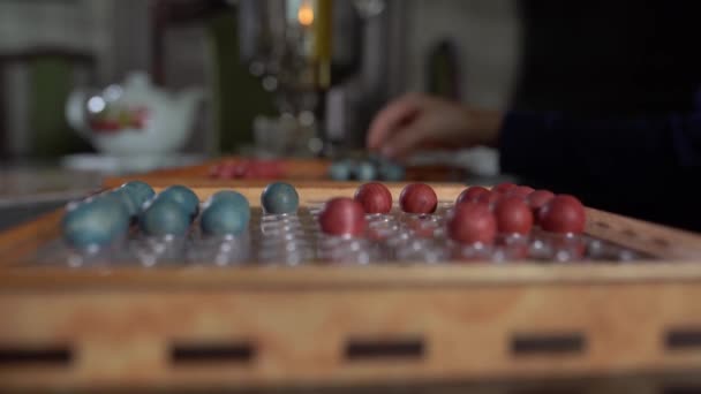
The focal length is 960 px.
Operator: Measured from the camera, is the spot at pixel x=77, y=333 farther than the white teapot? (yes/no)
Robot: No.
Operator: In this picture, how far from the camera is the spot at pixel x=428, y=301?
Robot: Approx. 44.0 centimeters.
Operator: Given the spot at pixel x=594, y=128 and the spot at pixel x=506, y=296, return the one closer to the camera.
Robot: The spot at pixel x=506, y=296.
